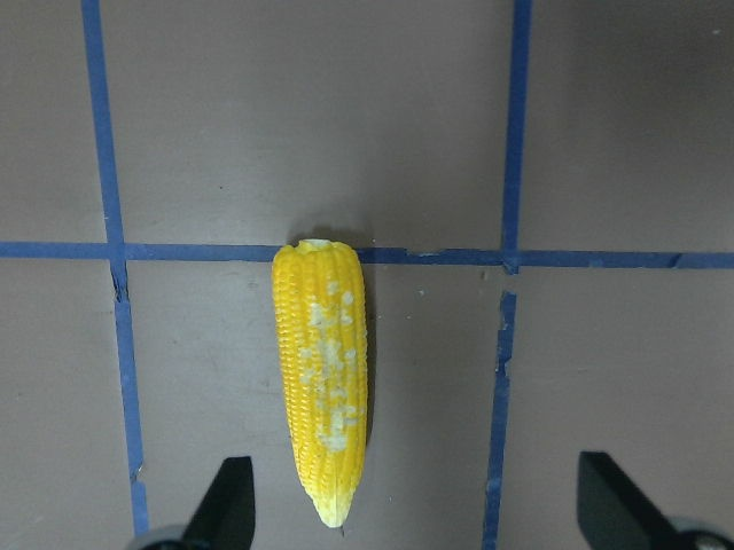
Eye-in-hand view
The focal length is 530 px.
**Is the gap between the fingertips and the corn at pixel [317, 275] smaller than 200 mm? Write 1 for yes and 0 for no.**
1

